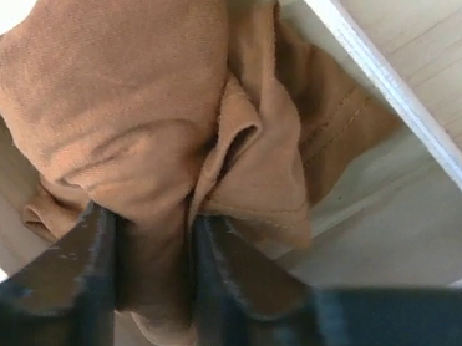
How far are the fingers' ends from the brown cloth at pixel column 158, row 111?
48 mm
